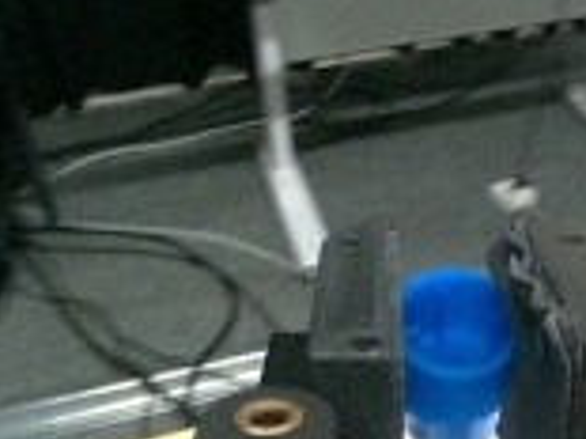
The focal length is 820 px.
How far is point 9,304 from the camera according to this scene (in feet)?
4.904

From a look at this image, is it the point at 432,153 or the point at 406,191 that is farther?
the point at 432,153

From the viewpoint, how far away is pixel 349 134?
1.887 meters

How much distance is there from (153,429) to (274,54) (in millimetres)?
749

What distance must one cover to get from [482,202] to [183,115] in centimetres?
77.2

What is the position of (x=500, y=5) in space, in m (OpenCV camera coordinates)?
(0.433, -0.441, 1.688)

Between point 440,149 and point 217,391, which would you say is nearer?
point 217,391

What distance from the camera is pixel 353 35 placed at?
166.7 centimetres

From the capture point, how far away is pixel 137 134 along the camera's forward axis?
1.944 m

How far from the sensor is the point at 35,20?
194.2cm

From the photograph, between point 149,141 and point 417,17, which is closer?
point 417,17

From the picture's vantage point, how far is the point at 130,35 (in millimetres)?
2019

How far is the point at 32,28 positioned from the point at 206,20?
0.395 metres

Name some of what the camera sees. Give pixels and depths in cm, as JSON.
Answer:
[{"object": "blue-capped test tube", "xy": [451, 376], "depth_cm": 8.5}]

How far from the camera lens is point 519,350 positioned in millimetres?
85

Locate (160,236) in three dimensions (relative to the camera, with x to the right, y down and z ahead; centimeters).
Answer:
(-25.0, 3.4, 161.6)

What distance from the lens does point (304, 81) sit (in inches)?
79.31
